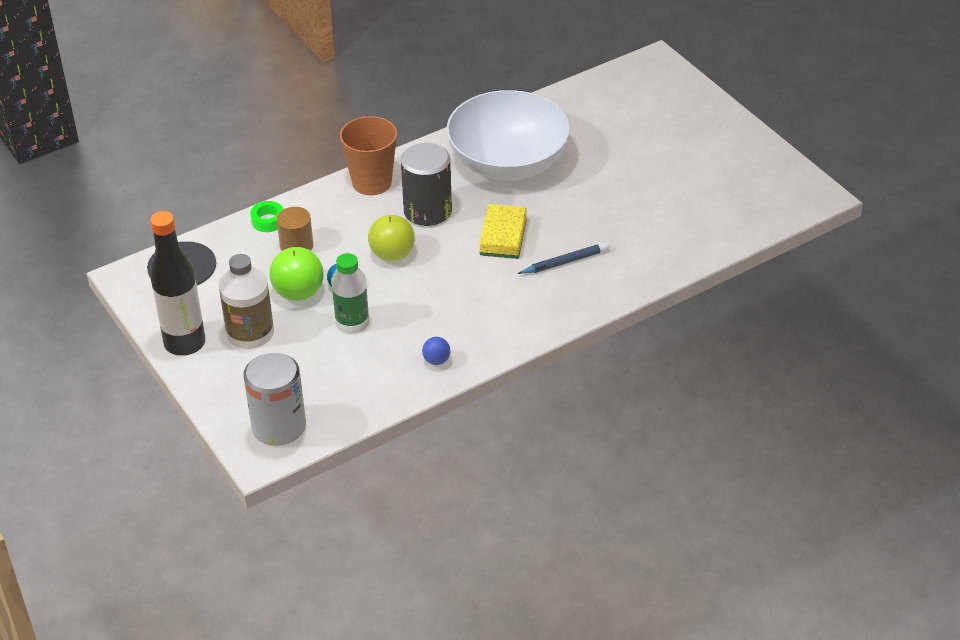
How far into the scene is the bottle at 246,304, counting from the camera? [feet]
8.0 ft

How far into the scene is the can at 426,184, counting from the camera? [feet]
8.6 ft

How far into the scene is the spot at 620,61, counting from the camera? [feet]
9.8 ft

